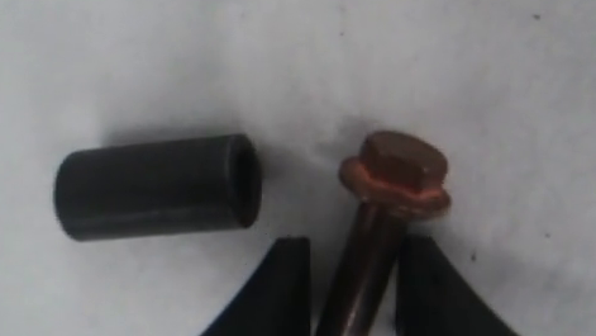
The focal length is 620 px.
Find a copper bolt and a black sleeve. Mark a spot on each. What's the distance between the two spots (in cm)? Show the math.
Copper bolt: at (368, 245), depth ≈ 10.5 cm
Black sleeve: at (157, 187), depth ≈ 10.7 cm
Offset in the image plane ≈ 3.7 cm
Depth offset = 10.7 - 10.5 = 0.2 cm
Distance = sqrt(offset in the image plane^2 + depth offset^2) = sqrt(3.7^2 + 0.2^2) = 3.7 cm
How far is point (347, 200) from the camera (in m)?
0.118
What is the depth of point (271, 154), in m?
0.118
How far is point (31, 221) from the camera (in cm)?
12.6
